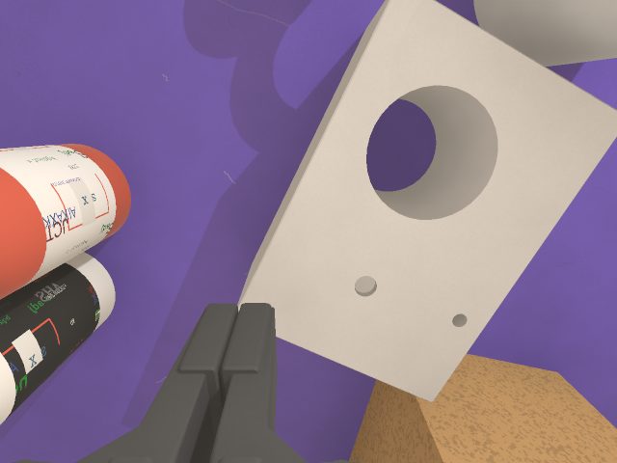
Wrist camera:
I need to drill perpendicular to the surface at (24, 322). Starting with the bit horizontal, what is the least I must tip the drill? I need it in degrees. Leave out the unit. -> 0
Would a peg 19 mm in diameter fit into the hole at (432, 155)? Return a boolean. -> true
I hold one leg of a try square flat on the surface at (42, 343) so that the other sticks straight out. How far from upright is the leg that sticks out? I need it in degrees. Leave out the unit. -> 90
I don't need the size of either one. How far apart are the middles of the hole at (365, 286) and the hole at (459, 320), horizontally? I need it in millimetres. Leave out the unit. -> 37
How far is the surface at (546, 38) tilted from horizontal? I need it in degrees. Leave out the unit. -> 86
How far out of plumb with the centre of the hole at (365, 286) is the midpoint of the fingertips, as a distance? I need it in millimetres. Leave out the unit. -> 38
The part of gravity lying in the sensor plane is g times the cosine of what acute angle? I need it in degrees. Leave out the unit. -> 74
